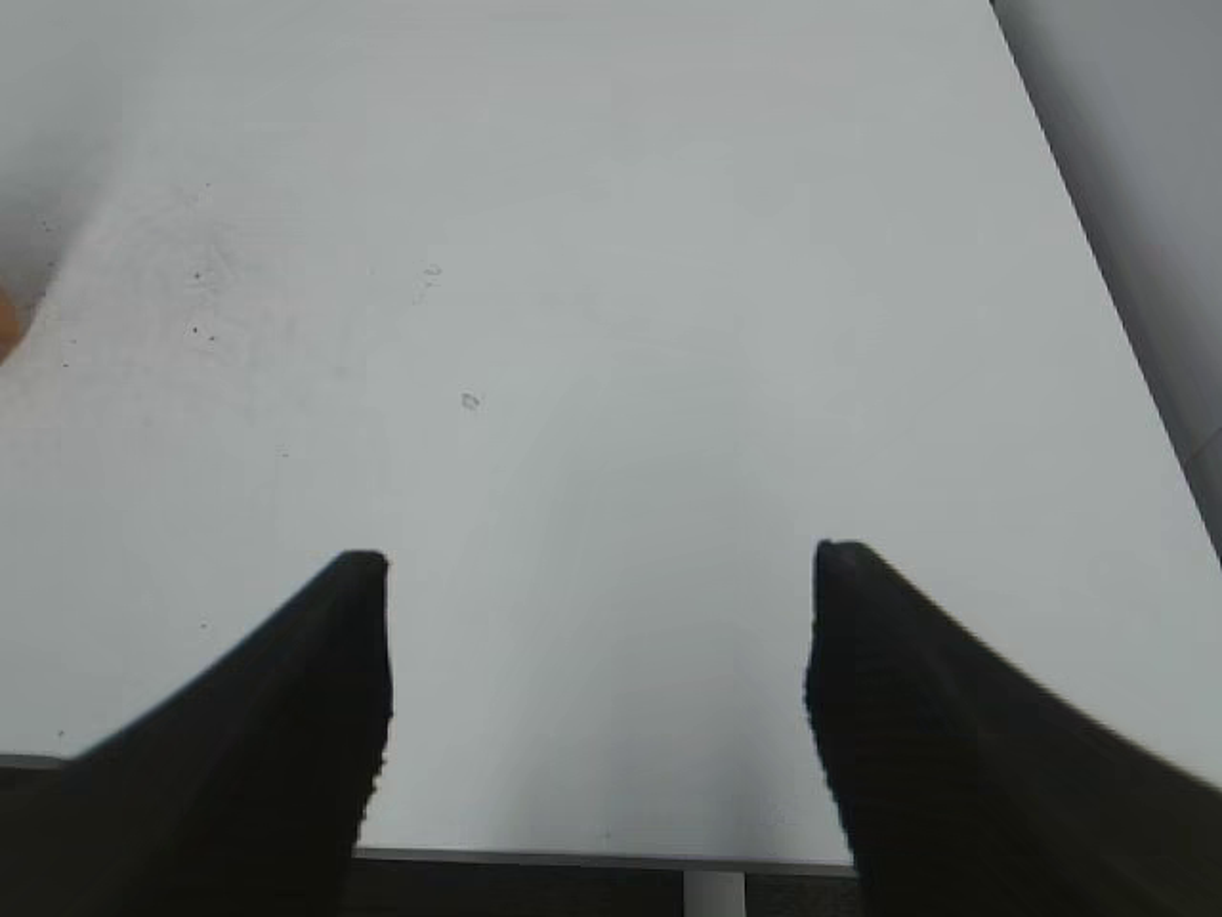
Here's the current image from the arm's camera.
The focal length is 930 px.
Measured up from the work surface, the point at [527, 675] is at 0.0 centimeters.
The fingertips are 21.5 centimeters off the work surface.
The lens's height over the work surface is 32.7 centimeters.
